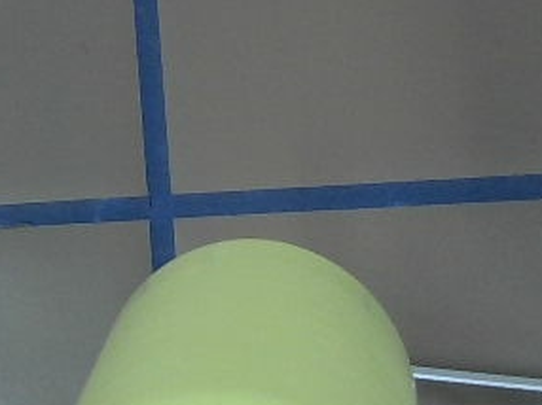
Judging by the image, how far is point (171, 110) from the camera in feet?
1.183

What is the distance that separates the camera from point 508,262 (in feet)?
1.181

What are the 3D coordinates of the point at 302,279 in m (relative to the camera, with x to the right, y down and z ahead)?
(0.006, 0.014, 0.168)

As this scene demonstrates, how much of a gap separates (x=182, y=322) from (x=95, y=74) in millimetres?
233

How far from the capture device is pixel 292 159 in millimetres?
360

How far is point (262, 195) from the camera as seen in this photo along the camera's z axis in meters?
0.361

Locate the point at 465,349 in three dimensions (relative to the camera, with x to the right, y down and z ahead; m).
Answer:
(0.076, 0.058, 0.362)

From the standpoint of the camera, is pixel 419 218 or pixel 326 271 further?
pixel 419 218

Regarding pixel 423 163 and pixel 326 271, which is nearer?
pixel 326 271

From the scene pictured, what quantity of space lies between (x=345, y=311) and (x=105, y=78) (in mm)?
226

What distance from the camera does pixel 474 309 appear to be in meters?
0.361

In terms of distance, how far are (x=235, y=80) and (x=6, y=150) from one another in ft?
0.330

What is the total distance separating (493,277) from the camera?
360 mm

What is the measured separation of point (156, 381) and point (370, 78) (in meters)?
0.249

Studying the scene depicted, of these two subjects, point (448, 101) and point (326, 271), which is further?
point (448, 101)

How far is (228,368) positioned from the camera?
0.129m

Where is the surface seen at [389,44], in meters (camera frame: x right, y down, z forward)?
(0.046, -0.063, 0.358)

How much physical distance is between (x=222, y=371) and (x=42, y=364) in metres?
0.256

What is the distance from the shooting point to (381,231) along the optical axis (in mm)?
361

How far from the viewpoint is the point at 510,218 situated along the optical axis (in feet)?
1.180
